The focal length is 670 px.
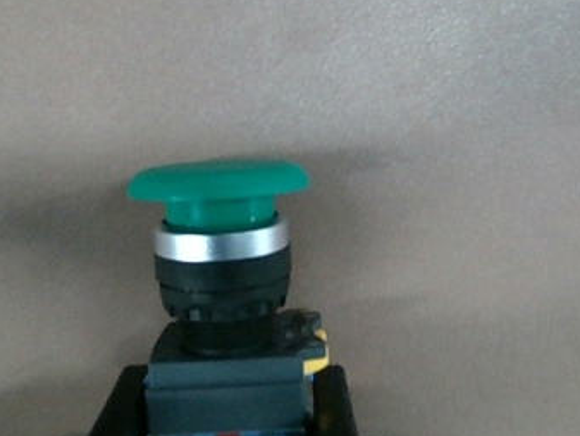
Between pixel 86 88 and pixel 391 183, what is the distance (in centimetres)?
7.6

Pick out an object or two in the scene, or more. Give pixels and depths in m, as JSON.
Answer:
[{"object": "button", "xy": [221, 259], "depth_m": 0.132}]

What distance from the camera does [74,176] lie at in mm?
158

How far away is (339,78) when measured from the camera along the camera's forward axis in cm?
15.5

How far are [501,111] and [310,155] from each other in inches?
1.82

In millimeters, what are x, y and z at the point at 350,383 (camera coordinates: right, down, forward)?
(15, 40, 166)

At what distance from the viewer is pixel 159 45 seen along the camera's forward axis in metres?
0.153

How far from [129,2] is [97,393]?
9.5cm

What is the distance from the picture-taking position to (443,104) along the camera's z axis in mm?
156

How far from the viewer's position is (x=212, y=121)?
15.6cm

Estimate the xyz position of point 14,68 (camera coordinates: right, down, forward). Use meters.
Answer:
(-0.065, -0.036, 0.154)

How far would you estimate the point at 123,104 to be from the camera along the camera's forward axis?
15.5 cm

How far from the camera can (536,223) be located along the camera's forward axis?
0.527 ft

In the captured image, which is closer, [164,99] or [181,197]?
[181,197]

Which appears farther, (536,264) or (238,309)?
(536,264)

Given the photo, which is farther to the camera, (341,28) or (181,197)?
(341,28)

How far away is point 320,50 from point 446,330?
0.073m

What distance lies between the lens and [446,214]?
16.0 centimetres
